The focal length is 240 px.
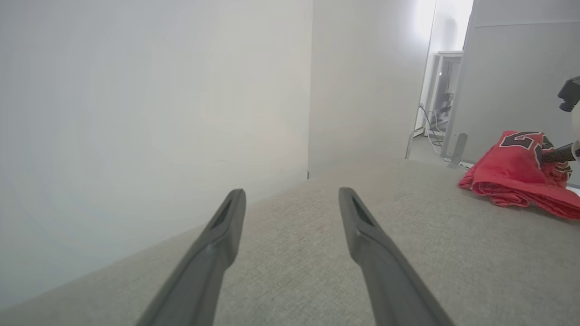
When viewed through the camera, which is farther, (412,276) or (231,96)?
(231,96)

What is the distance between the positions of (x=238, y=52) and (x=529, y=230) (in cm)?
46.4

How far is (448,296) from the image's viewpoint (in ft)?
0.536

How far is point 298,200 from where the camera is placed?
0.997 ft

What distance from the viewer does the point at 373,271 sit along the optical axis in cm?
7.0

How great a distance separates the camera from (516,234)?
0.224 m

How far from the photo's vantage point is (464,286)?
16.9 centimetres

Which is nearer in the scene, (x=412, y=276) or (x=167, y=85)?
(x=412, y=276)

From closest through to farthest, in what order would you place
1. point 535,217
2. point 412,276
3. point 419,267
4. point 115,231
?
1. point 412,276
2. point 419,267
3. point 535,217
4. point 115,231

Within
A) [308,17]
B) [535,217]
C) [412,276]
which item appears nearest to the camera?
[412,276]

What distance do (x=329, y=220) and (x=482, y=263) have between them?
138 mm

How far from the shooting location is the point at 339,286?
17.3 centimetres

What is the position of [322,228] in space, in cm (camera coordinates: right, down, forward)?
(3.4, 6.7, 24.1)

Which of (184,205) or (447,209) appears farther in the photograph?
(184,205)

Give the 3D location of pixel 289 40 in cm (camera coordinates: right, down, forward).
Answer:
(-0.1, -25.1, 46.1)

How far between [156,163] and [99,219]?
0.103 m

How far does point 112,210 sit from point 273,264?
10.62 inches

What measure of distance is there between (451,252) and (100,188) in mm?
415

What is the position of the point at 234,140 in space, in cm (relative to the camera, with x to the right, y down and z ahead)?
(-10.5, -4.4, 44.3)

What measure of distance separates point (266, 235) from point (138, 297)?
0.371 feet

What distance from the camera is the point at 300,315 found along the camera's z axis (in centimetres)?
15.5

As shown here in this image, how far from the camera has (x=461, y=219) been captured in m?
0.247

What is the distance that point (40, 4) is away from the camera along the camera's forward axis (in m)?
0.222
